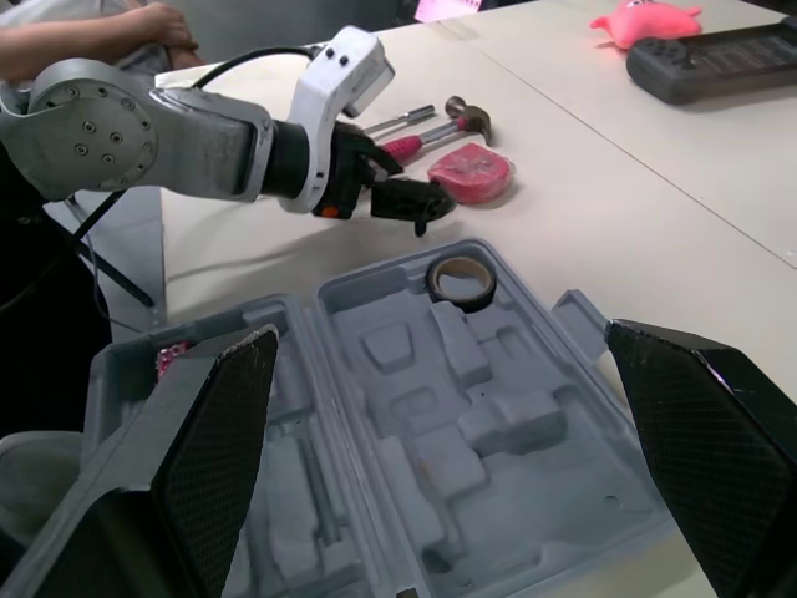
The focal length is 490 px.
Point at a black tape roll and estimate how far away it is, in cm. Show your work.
Pixel: (461, 267)
Edge pixels: (428, 272), (493, 292)
Span in pixels = sqrt((493 - 428)**2 + (292 - 272)**2) = 68 px
Actual span ~ 4.3 cm
Distance = focal length * actual span / span in pixels = 490 * 4.3 / 68 = 31.0 cm
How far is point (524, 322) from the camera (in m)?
0.280
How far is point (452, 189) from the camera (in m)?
0.386
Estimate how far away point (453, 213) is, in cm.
38.1
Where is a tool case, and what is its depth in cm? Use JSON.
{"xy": [452, 455], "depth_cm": 22.7}
